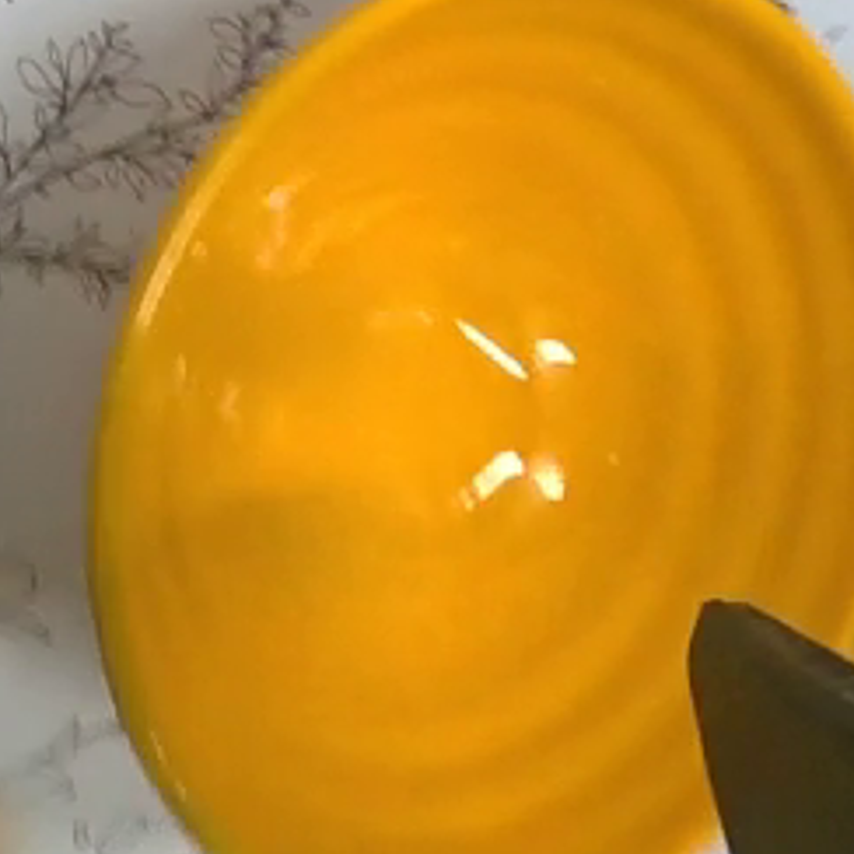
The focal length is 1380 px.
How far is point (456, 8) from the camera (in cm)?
15.1
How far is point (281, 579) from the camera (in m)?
0.193
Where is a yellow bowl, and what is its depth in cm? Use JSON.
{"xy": [519, 355], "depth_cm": 20.4}
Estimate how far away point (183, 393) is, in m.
0.170
